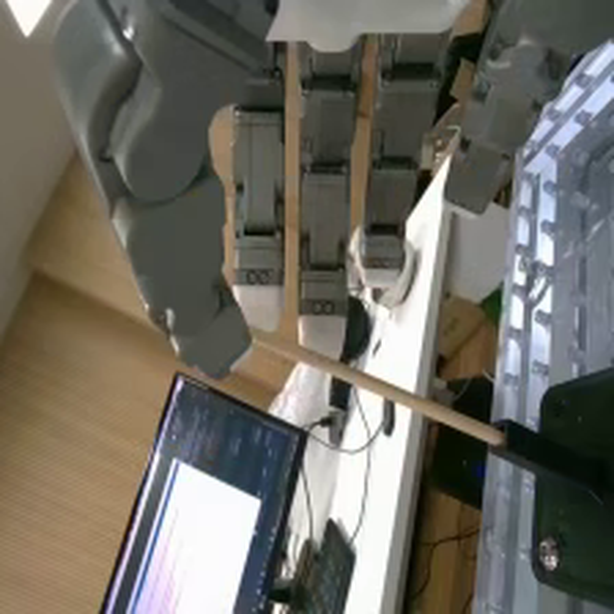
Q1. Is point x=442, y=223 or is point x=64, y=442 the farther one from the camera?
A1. The more distant is point x=64, y=442.

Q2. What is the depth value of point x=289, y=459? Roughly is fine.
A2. 82 cm.

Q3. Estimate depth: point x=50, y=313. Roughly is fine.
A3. The depth is 246 cm.

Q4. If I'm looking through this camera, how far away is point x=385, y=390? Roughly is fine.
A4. Looks like 16 cm.

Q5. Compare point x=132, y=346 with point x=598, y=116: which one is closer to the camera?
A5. Point x=598, y=116.

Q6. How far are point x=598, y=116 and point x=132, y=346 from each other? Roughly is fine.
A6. ~270 cm

